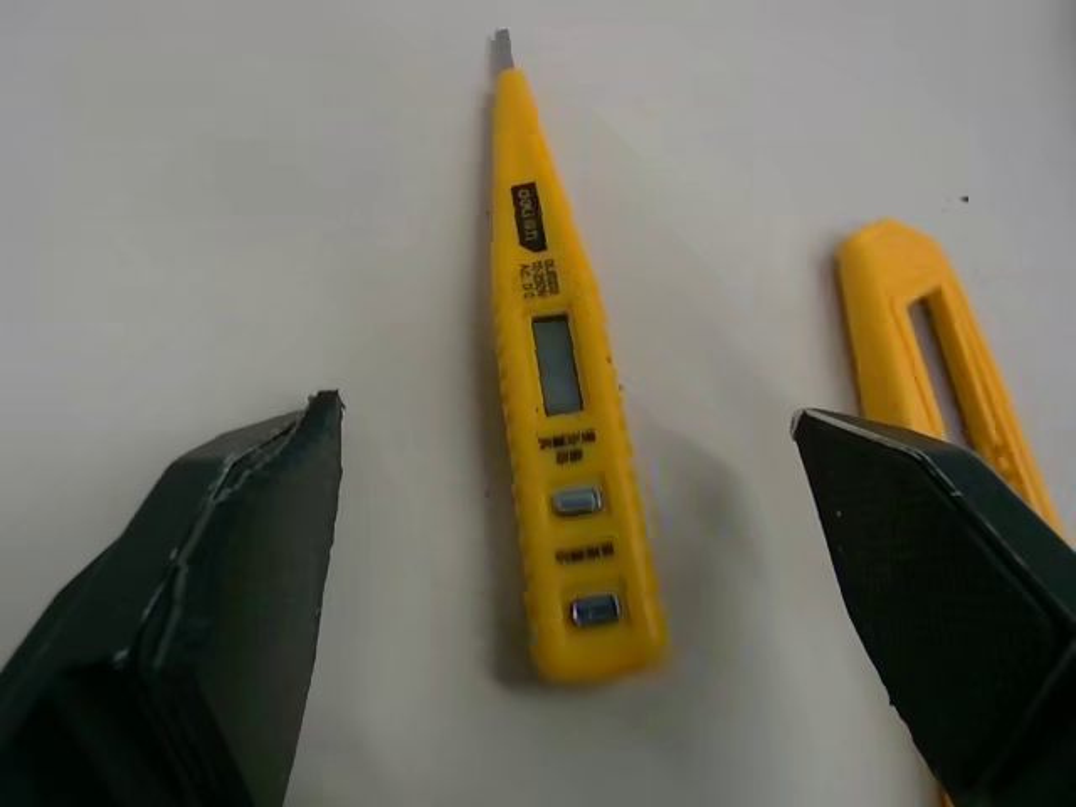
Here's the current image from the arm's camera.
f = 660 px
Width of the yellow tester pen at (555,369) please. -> The yellow tester pen at (555,369): about 1.6 cm.
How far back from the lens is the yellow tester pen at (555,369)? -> Close to 9.9 cm.
